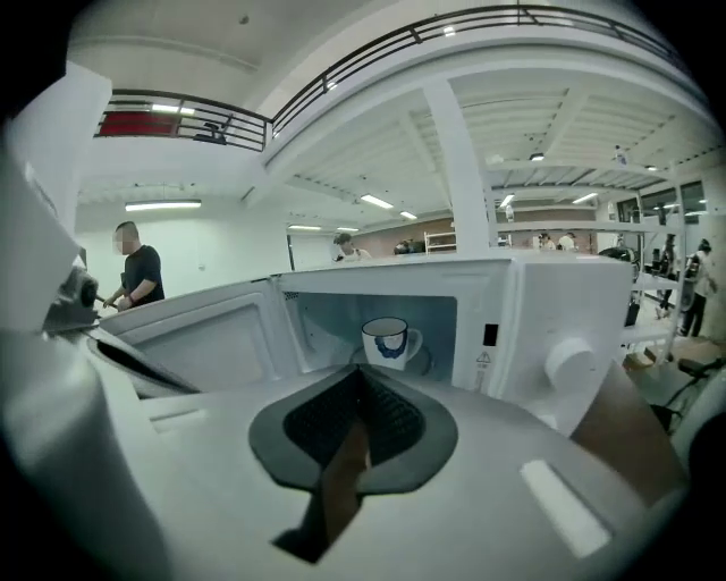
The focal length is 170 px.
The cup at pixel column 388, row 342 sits 23.9 cm from the camera.
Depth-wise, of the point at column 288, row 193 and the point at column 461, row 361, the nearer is the point at column 461, row 361.
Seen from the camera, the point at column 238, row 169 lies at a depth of 176.8 cm.
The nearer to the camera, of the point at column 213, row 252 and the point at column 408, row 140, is the point at column 408, row 140.
